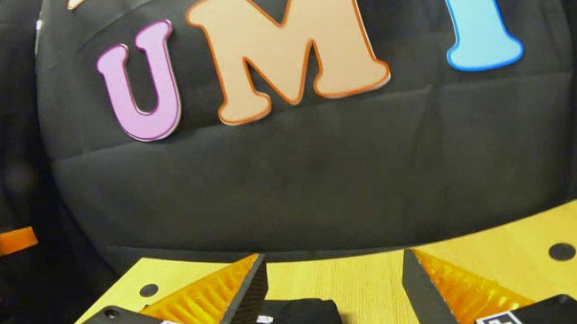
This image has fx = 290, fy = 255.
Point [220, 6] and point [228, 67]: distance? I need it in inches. The distance is about 6.4 inches.
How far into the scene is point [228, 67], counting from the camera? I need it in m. Roughly 0.578 meters.
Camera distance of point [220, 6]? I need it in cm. That's 54.2 centimeters.
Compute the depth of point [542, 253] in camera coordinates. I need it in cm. Around 34.2 centimeters.
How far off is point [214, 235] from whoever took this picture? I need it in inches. Maybe 27.9 inches.
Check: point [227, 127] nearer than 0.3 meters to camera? no
